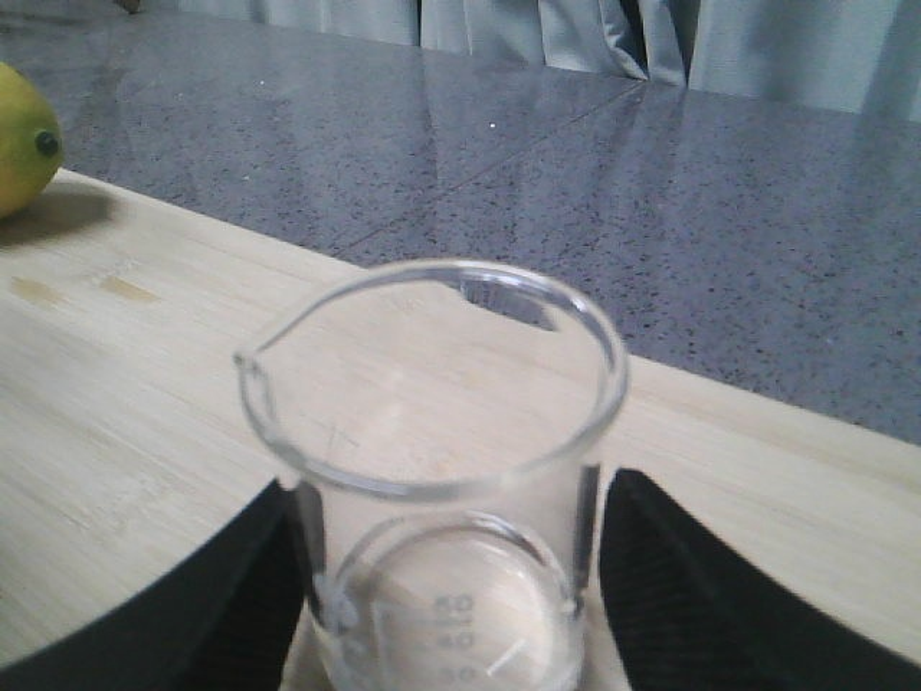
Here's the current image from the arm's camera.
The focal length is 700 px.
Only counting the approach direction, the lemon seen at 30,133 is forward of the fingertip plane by 15.3 cm.
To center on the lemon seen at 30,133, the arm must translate left.
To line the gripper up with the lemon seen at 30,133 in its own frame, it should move 14.6 cm to the left and 4.9 cm up.
